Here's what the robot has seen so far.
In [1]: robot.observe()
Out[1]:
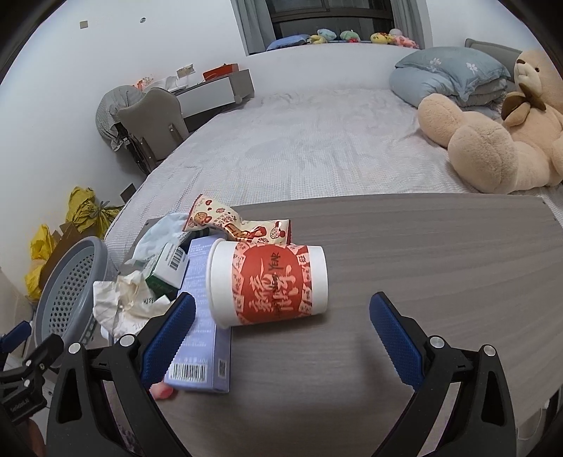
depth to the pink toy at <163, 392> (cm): 12.3
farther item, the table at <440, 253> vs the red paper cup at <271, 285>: table
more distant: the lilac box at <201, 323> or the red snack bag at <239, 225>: red snack bag
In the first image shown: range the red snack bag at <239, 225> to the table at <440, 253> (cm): 20.9
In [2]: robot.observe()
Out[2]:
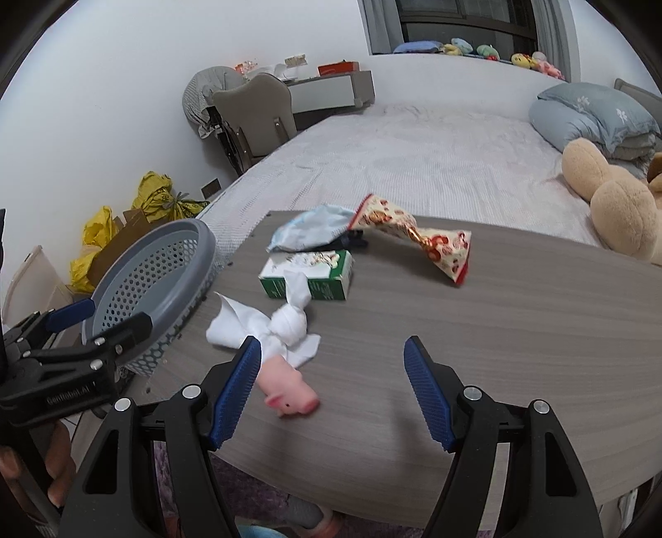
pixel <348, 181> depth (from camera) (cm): 59.8
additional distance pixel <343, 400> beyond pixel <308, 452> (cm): 2.3
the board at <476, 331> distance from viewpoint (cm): 18.1
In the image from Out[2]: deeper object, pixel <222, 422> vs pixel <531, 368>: pixel <531, 368>
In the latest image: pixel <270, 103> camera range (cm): 99.6
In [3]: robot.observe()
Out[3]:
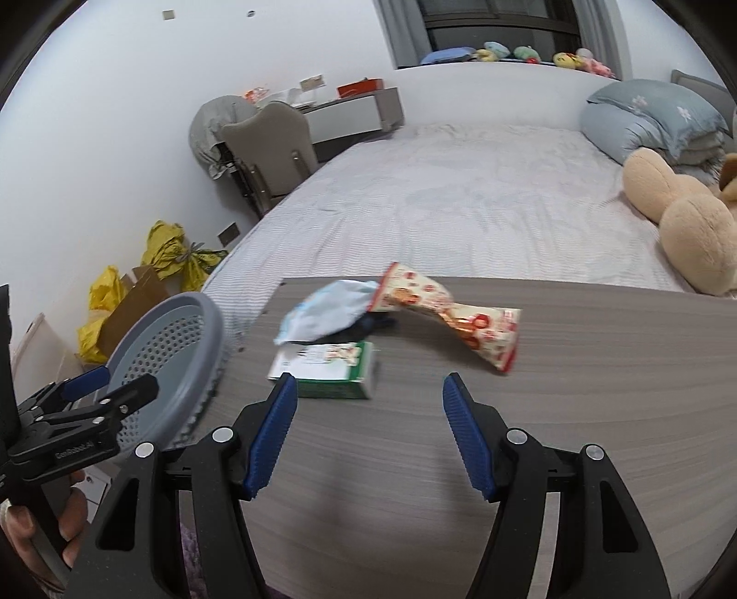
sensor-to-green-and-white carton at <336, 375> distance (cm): 20.0
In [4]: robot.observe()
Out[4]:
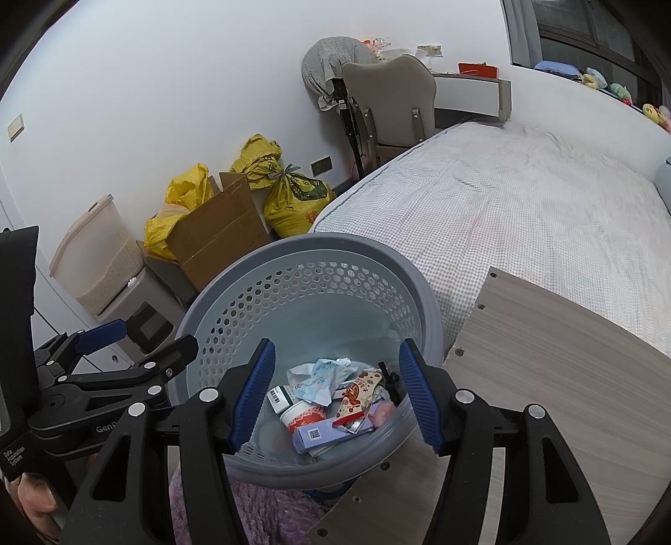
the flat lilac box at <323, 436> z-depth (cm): 28.8
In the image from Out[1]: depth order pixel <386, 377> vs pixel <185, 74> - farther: pixel <185, 74>
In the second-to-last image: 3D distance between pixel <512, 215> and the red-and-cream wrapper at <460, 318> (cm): 44.5
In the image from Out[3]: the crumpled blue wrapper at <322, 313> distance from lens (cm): 23.0
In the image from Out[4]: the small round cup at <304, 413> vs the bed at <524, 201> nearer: small round cup
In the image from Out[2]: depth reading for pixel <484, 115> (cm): 107.6
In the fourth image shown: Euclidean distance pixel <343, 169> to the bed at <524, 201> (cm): 138.1
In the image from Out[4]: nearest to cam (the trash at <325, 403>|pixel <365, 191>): trash at <325, 403>
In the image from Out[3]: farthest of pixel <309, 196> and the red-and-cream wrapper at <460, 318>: pixel <309, 196>
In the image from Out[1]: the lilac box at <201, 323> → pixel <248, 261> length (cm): 6.5
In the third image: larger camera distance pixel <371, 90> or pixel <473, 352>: pixel <371, 90>
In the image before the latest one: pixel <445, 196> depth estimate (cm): 62.6
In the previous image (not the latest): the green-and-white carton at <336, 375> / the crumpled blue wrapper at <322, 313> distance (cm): 5.6
